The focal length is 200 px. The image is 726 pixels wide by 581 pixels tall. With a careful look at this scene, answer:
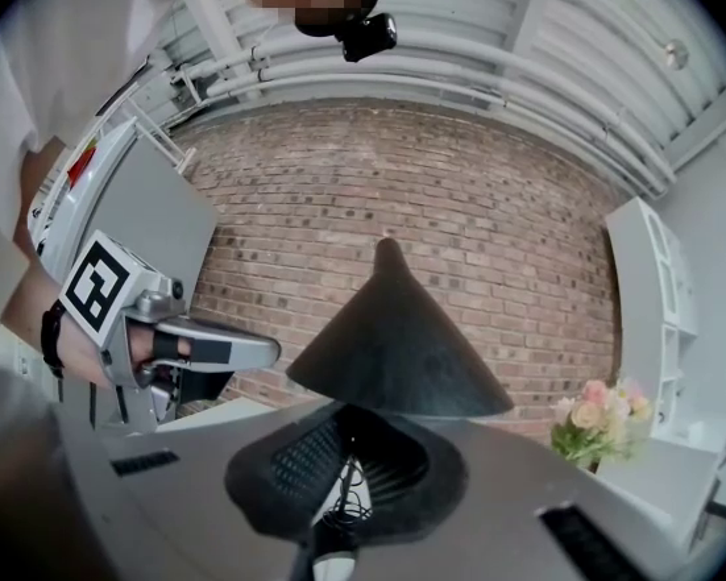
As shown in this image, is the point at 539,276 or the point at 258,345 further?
the point at 539,276

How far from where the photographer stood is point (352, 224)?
0.804 meters

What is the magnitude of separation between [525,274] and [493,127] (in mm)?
1045

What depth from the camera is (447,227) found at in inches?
31.24

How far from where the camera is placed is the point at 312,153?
912mm

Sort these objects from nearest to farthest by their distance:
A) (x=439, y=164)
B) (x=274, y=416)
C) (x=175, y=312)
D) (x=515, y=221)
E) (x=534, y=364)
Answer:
(x=274, y=416) → (x=175, y=312) → (x=534, y=364) → (x=515, y=221) → (x=439, y=164)

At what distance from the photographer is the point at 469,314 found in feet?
2.340

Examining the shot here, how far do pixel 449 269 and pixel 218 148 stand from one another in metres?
1.633

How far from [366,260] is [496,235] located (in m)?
0.590

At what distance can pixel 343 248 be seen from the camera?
782 millimetres

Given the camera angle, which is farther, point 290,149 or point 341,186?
point 290,149

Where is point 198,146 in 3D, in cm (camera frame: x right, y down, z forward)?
(-124.8, -111.0, 105.1)

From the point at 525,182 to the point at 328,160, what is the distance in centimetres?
106.9

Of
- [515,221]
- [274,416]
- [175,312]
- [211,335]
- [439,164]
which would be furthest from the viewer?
[439,164]

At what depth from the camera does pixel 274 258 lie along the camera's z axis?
0.783 meters

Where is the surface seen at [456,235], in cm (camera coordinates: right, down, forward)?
(39.4, -23.3, 78.5)

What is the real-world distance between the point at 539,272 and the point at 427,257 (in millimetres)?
549

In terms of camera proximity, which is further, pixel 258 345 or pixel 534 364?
pixel 534 364

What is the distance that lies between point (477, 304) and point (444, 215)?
1.318 feet

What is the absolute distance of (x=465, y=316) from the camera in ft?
2.334

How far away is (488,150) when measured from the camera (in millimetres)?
906

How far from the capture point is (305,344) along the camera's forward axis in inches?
27.76

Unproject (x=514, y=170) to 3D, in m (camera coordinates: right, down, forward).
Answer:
(0.855, -0.671, 0.873)
